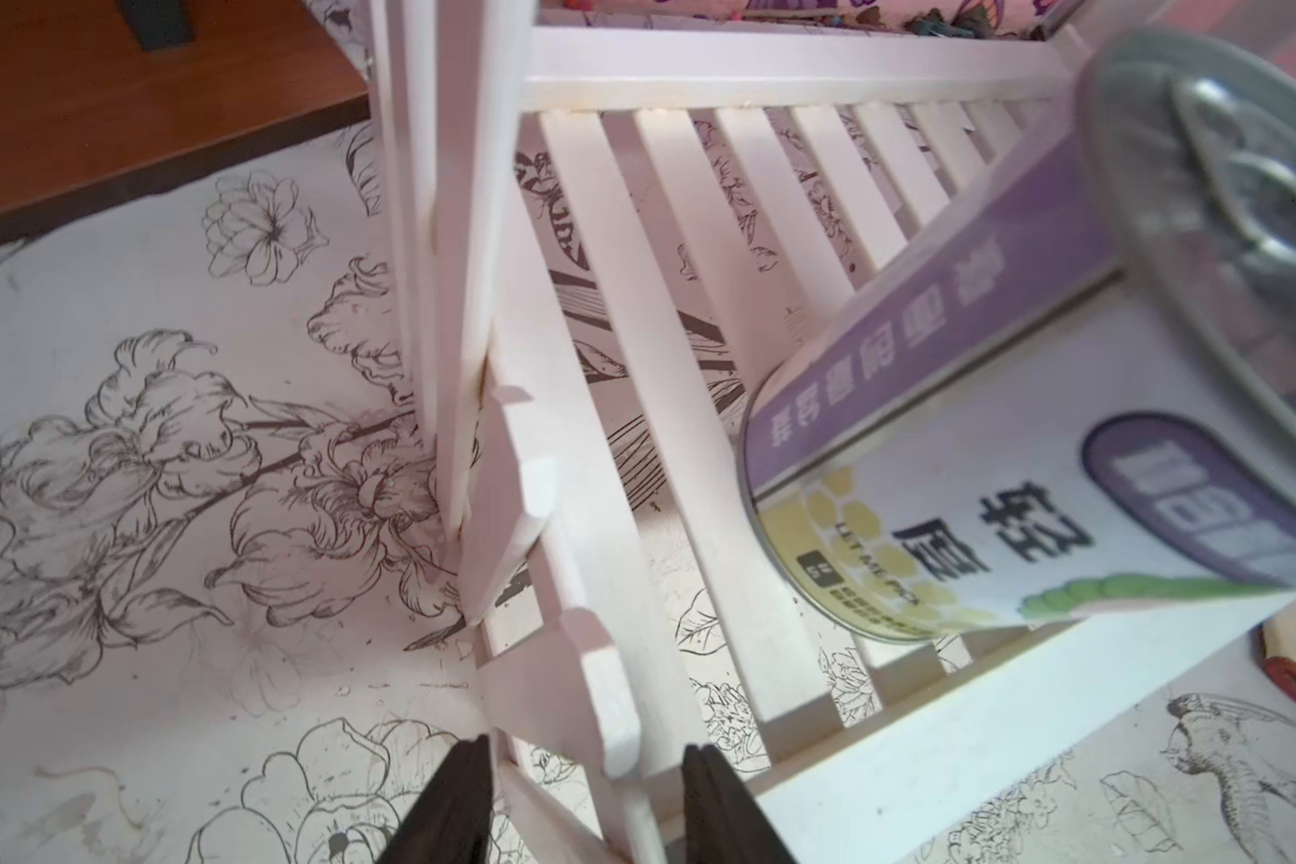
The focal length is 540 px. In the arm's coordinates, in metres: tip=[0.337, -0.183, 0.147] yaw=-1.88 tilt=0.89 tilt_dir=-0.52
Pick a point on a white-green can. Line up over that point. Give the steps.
White-green can: at (1007, 465)
Where the gripper would land: (588, 771)
Gap right in the image ≈ 0.047 m
Gap up in the image ≈ 0.038 m
Image right, in the arm's axes = (cos(yaw), sin(yaw)) = (cos(-1.88), sin(-1.88)) = (-0.304, -0.953)
Image up, in the arm's axes = (-sin(yaw), cos(yaw)) = (0.953, -0.304)
Move = gap right × image right + gap up × image up = 0.047 × (-0.304, -0.953) + 0.038 × (0.953, -0.304) = (0.022, -0.056) m
New position = tip + move = (0.337, -0.183) + (0.022, -0.056) = (0.359, -0.239) m
Length of the move = √(0.022² + (-0.056)²) = 0.060 m
Lined up before the move (within 0.02 m)? 0.060 ≥ 0.02, so no
